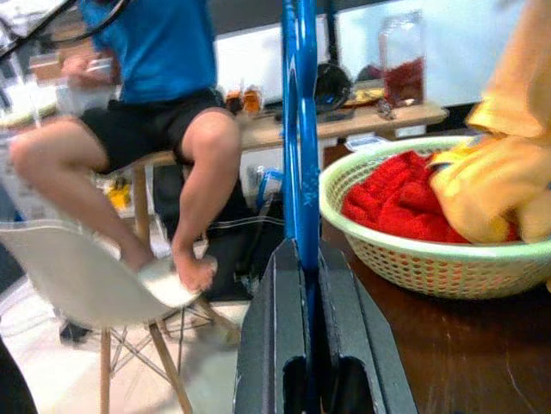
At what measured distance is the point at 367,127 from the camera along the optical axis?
0.846m

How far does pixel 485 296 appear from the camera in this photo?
12.60 inches

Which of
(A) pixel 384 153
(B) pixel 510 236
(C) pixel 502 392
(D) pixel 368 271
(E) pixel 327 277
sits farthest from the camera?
(A) pixel 384 153

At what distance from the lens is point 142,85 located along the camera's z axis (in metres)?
0.964

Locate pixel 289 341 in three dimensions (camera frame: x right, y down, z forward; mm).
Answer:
(3, 26, 65)

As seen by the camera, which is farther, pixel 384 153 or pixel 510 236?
pixel 384 153

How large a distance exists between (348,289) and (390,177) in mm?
439

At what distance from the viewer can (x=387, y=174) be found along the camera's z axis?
49.1cm

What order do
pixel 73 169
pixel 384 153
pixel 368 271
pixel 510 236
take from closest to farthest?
pixel 510 236
pixel 368 271
pixel 384 153
pixel 73 169

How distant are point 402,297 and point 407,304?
1.2 cm

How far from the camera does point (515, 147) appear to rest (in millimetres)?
331

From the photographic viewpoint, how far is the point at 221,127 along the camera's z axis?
0.847 metres

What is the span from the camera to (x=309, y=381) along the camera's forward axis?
71mm

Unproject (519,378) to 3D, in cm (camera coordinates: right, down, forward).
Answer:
(17.9, 12.8, 25.2)

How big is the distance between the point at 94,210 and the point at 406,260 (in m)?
0.897

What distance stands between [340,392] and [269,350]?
18mm

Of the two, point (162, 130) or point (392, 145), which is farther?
point (162, 130)

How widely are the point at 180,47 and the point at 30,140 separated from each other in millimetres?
452

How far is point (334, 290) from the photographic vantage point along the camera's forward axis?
0.258 ft

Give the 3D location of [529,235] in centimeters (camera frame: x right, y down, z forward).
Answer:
(21.3, 2.7, 28.8)

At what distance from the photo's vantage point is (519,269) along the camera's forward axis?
0.289 meters

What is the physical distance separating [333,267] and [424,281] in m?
0.276

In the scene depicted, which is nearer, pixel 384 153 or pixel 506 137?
pixel 506 137
